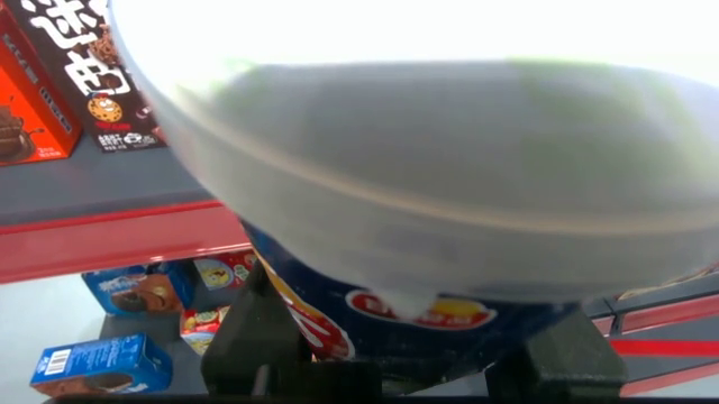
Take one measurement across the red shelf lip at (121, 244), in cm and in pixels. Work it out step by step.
Actual size ~ 3.8 cm
Edges: (117, 212), (124, 265)
Size in pixels = sqrt((124 - 117)**2 + (265 - 212)**2) = 53 px
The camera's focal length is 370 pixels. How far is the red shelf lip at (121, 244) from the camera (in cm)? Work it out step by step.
Distance from the camera = focal length * actual size / size in pixels = 370 * 3.8 / 53 = 26.5 cm
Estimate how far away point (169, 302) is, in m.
0.59
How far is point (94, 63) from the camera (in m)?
0.24
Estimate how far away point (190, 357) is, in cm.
57.5
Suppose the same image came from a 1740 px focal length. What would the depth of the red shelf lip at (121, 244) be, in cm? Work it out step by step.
Distance from the camera = focal length * actual size / size in pixels = 1740 * 3.8 / 53 = 124.8 cm
